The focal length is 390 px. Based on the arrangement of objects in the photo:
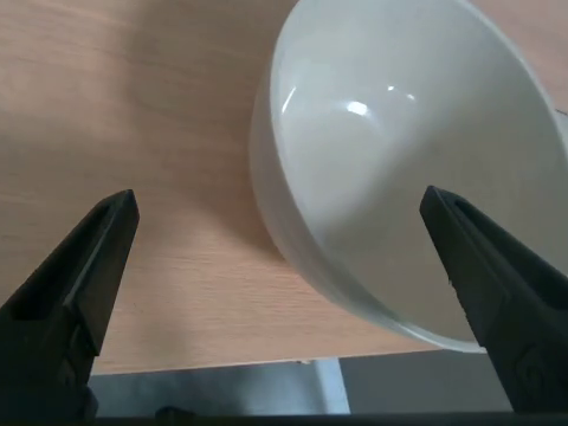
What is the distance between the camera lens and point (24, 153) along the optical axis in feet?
0.416

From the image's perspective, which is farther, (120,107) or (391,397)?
(391,397)

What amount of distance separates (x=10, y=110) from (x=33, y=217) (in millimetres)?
40

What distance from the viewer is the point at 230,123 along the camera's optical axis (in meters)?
0.174

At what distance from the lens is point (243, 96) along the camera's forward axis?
18.2cm

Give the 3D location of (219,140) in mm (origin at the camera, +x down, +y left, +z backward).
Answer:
(-32, 29, -169)

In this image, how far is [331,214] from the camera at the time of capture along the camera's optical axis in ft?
0.606

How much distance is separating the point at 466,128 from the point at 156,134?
14.6 centimetres

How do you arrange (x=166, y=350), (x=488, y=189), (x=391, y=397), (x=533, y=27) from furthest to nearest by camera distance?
(x=391, y=397)
(x=533, y=27)
(x=488, y=189)
(x=166, y=350)

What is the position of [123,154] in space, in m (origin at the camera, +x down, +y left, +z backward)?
(-0.023, 0.063, -0.145)

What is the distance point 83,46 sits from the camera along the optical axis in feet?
0.488

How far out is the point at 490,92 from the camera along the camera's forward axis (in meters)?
0.182

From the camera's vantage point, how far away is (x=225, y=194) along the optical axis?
0.163 metres

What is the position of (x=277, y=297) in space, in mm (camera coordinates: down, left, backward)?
(35, 3, -162)

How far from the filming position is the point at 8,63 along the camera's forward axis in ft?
0.435

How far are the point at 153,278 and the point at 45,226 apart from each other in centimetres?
4.1

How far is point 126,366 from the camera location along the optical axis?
0.413 ft

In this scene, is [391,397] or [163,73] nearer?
[163,73]

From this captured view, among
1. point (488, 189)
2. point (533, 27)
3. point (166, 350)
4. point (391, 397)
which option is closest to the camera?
point (166, 350)

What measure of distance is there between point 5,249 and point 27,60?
0.072 metres

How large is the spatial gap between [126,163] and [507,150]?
171 mm

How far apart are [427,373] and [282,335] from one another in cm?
61.8
